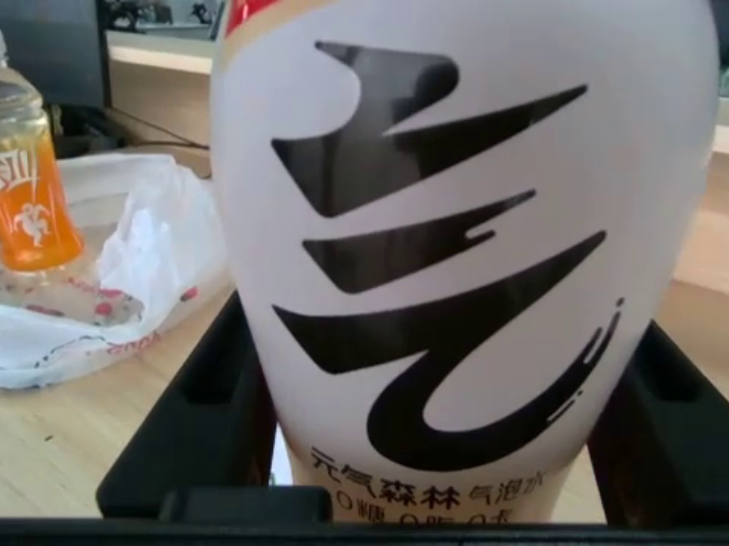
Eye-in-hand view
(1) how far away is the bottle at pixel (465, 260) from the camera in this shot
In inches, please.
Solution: 2.3 inches
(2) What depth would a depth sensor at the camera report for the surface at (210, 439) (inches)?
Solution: 2.9 inches
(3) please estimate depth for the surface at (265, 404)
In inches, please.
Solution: 3.5 inches
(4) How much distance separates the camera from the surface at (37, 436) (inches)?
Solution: 12.5 inches
